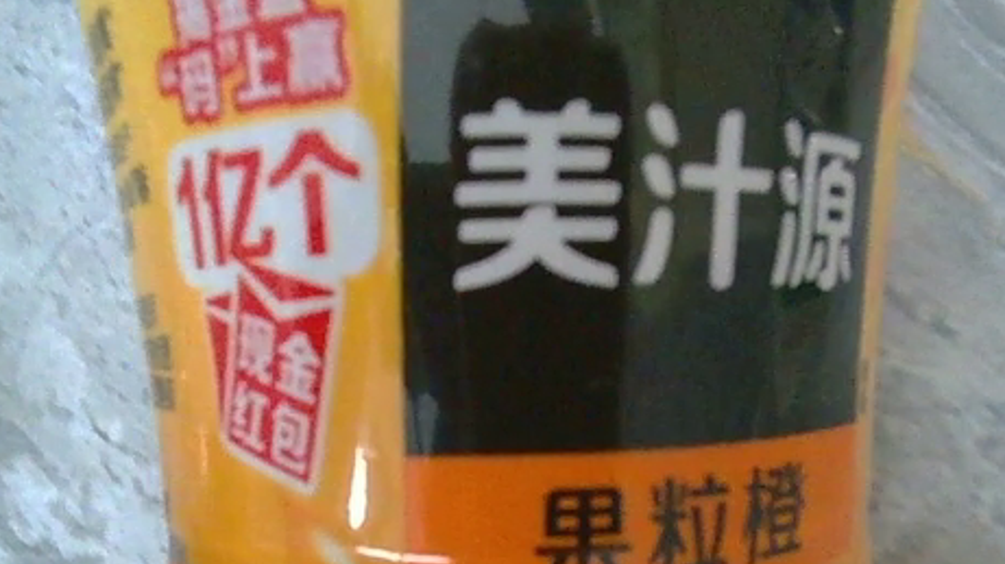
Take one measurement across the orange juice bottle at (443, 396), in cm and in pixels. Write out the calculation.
Actual size ≈ 5.4 cm
Opposite edges: (153, 396), (868, 396)
Size in the image = 868 − 153 = 715 px
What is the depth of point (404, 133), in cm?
5.2
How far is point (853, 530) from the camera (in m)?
0.065
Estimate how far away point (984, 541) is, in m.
0.091
